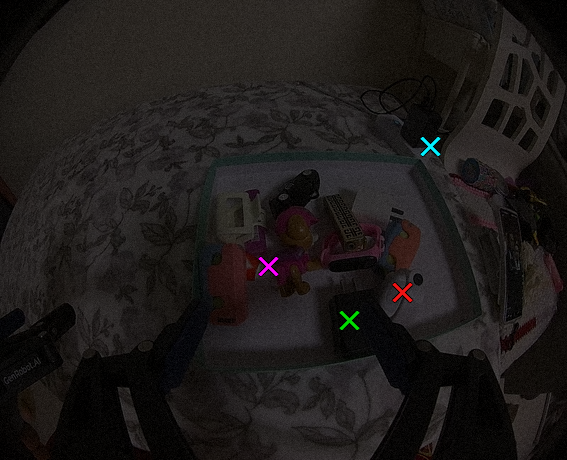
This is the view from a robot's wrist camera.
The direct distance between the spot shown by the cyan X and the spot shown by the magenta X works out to thirty-nine centimetres.
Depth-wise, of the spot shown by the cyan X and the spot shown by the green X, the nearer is the spot shown by the green X.
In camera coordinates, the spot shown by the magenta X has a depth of nineteen centimetres.
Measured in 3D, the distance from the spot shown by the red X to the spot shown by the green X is five centimetres.
